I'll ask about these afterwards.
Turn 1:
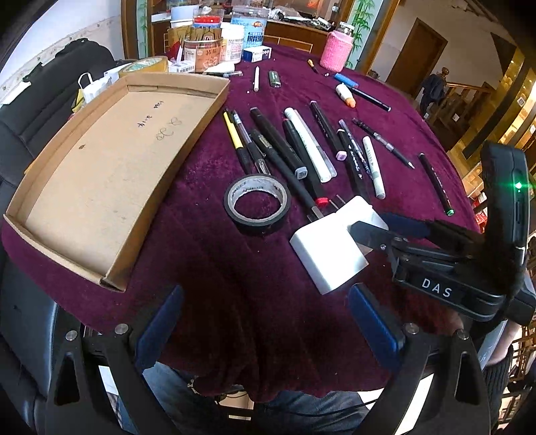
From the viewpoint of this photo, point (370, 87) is 19.8 inches away.
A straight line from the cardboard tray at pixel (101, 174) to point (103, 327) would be 6.5 inches long.
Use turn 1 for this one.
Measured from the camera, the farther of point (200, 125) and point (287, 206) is point (200, 125).
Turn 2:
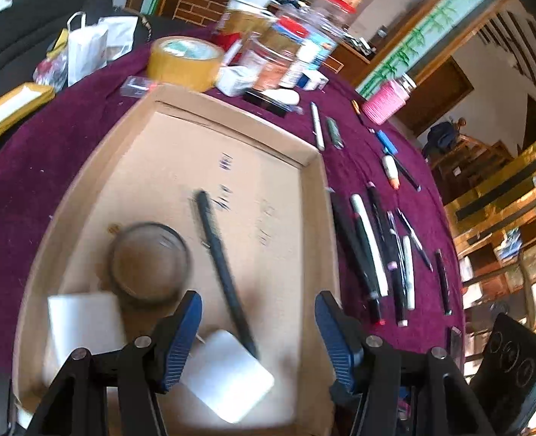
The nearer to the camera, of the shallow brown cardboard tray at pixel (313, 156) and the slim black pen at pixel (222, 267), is the slim black pen.
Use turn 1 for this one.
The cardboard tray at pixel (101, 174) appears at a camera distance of 6.8 inches.
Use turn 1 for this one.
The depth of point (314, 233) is 6.3 inches.
